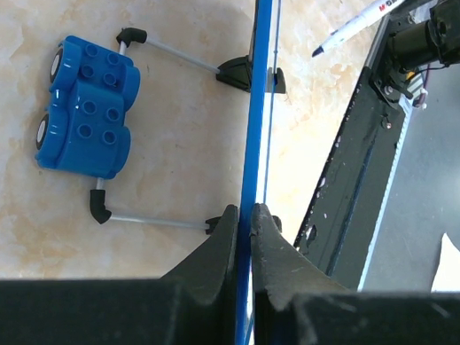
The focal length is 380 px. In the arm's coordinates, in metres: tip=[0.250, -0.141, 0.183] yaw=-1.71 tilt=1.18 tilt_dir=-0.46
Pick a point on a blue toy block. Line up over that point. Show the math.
Blue toy block: pixel (86, 107)
Going straight down, the gripper lands at: (103, 226)
Error right in the image ≈ -0.030 m
Error up in the image ≈ 0.075 m
Image right, in the arm's axes = (cos(yaw), sin(yaw)) = (cos(-1.71), sin(-1.71)) = (-0.139, -0.990)
Image up, in the arm's axes = (-sin(yaw), cos(yaw)) = (0.990, -0.139)
Move = error right × image right + error up × image up = -0.030 × (-0.139, -0.990) + 0.075 × (0.990, -0.139) = (0.078, 0.019) m
New position = tip + move = (0.250, -0.141) + (0.078, 0.019) = (0.328, -0.122) m
Distance to move = √(0.078² + 0.019²) = 0.080 m
Already lined up (within 0.02 m)? 0.080 ≥ 0.02, so no
